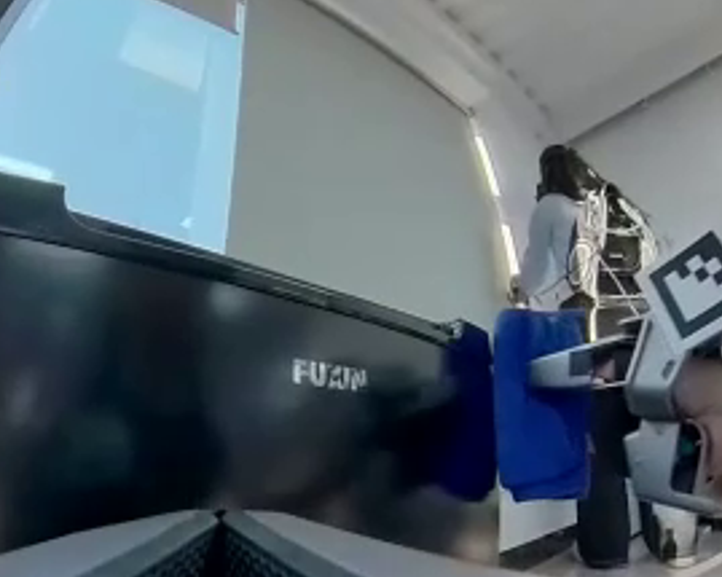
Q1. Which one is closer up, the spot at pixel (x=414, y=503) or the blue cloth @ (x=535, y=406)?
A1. The spot at pixel (x=414, y=503)

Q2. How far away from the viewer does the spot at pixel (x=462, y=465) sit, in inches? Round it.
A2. 11 in

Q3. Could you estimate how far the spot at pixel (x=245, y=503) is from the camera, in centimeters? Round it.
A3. 16 cm

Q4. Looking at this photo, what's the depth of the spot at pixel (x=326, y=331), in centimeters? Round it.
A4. 22 cm

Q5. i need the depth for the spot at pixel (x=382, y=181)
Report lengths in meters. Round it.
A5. 1.76 m

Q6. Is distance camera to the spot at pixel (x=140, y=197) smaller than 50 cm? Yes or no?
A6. No

